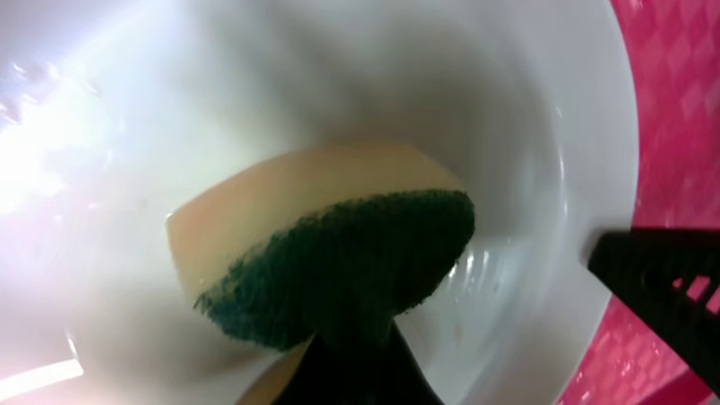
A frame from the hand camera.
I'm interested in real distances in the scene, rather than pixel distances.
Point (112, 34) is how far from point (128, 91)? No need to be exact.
approximately 1 cm
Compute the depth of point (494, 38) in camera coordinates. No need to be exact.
approximately 10 cm
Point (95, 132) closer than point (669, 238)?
yes
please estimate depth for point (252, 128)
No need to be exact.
approximately 8 cm
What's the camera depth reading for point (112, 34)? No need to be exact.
approximately 6 cm
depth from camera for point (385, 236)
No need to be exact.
approximately 8 cm
